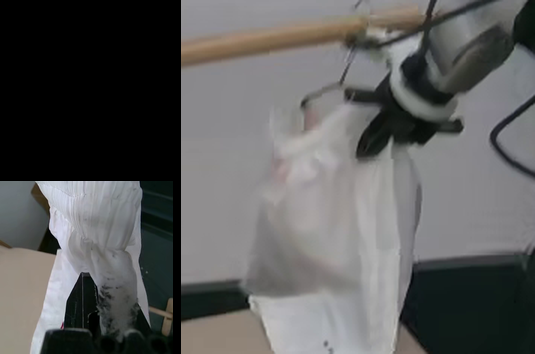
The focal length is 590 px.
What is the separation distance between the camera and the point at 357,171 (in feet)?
1.92

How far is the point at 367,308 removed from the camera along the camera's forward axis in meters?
0.61

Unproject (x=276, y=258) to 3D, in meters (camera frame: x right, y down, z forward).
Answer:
(-0.091, 0.091, 0.649)

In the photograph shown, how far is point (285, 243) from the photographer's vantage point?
0.62m

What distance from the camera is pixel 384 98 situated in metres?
0.55

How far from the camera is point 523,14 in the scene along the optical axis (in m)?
0.44

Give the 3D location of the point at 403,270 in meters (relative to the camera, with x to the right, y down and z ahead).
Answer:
(0.044, 0.094, 0.599)

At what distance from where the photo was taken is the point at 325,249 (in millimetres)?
610

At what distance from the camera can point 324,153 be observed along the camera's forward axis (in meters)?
0.58

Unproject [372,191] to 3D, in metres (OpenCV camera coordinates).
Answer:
(0.012, 0.014, 0.586)

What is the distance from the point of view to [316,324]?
0.63 meters

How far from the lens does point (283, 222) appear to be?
1.996 ft
